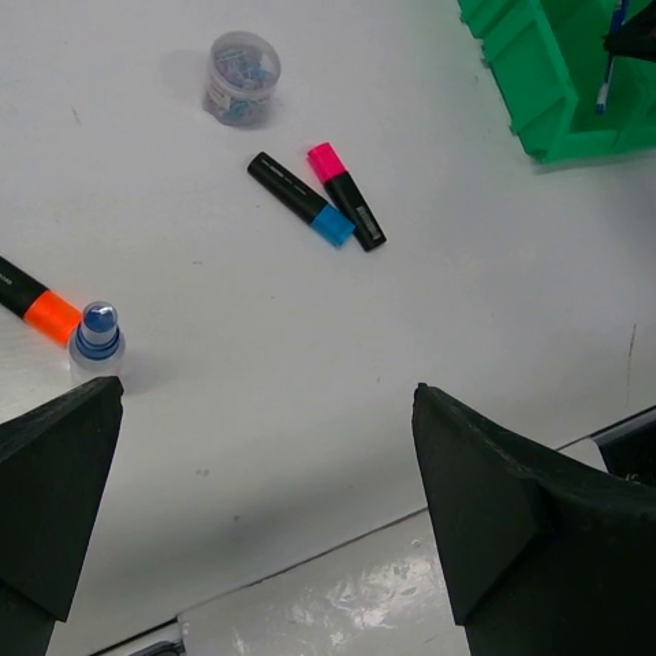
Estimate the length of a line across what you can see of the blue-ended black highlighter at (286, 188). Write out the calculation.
Actual span ≈ 10.3 cm
Opposite edges: (253, 161), (347, 238)
Apparent span = √((347 − 253)² + (238 − 161)²) = 122 px
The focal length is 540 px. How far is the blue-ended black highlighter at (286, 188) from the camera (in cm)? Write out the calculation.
Depth = focal length × actual span ÷ apparent span = 540 × 10.3 ÷ 122 = 45.6 cm
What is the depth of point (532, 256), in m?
0.551
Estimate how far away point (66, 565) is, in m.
0.115
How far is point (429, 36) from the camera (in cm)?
59.2
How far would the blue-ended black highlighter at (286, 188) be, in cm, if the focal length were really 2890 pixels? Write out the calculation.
Depth = focal length × actual span ÷ apparent span = 2890 × 10.3 ÷ 122 = 244.0 cm
